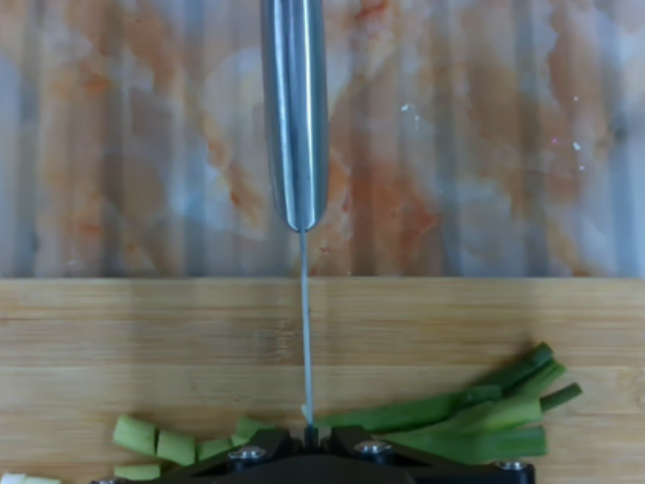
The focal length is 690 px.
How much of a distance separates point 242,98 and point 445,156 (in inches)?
4.03

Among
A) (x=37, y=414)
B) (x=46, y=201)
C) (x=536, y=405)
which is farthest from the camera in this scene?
(x=46, y=201)

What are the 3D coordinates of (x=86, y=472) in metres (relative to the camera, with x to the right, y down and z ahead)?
(-0.101, 0.099, 0.295)

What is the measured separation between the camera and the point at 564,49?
34.1 cm

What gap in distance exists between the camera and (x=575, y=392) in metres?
0.287

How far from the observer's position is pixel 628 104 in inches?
13.22

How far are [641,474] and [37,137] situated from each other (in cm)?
31.5

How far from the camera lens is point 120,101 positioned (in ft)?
1.119

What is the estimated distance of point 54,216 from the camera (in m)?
0.332

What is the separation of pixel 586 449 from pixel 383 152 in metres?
0.160

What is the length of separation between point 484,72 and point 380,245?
3.91 inches

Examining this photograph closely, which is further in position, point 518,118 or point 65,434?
point 518,118

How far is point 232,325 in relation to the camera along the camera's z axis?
12.00 inches

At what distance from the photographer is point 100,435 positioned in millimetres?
298

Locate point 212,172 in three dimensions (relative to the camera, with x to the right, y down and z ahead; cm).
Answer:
(-5.3, -3.4, 33.4)

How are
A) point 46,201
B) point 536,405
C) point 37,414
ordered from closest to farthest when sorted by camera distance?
point 536,405 < point 37,414 < point 46,201

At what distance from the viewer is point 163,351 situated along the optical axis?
304mm

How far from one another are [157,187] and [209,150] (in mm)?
31

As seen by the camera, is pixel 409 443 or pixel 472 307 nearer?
pixel 409 443

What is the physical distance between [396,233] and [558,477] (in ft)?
0.417

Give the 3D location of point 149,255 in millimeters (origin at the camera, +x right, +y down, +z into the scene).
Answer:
(-82, 6, 328)

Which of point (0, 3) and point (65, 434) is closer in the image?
point (65, 434)

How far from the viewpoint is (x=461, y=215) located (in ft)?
1.076
